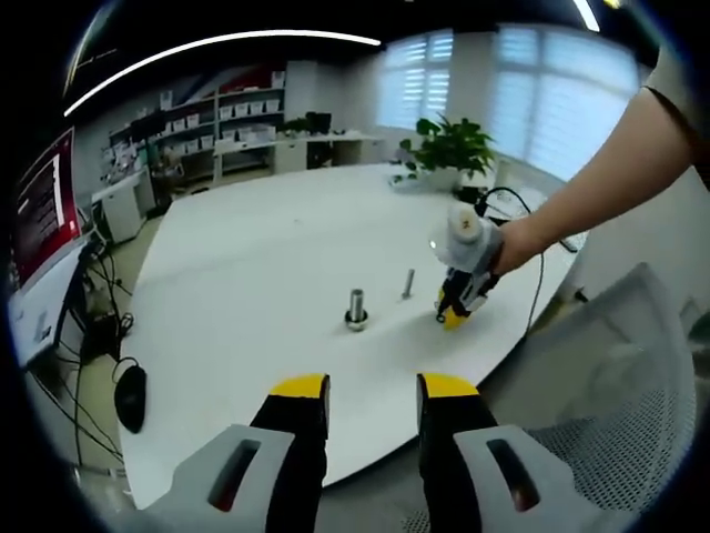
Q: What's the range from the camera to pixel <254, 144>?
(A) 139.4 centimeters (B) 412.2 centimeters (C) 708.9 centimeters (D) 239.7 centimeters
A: (D)
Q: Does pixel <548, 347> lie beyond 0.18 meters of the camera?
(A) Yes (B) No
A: (A)
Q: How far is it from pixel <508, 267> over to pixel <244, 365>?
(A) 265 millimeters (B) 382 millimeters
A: (B)
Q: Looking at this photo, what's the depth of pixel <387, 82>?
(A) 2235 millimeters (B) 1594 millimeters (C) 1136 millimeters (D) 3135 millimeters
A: (D)
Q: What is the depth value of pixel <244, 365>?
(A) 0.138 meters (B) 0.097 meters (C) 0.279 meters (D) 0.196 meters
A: (C)
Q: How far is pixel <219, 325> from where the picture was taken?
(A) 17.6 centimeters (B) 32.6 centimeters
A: (B)
